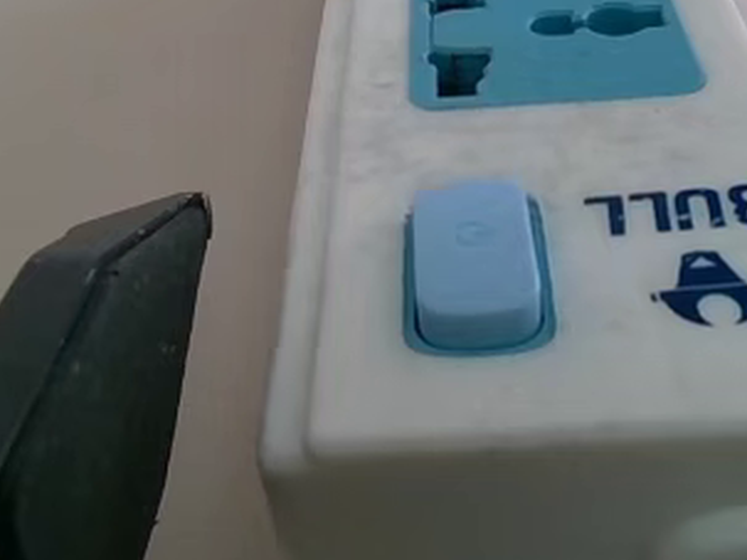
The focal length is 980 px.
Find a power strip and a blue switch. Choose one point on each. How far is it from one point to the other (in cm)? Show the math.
Power strip: pixel (612, 354), depth ≈ 7.7 cm
Blue switch: pixel (474, 235), depth ≈ 8.4 cm
Offset in the image plane ≈ 1.4 cm
Depth offset = 8.4 - 7.7 = 0.7 cm
Straight-line distance = √(offset in the image plane² + depth offset²) = √(1.4² + 0.7²) = 1.6 cm
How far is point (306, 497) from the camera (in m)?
0.075
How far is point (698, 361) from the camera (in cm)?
7.6
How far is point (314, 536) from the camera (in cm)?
7.9
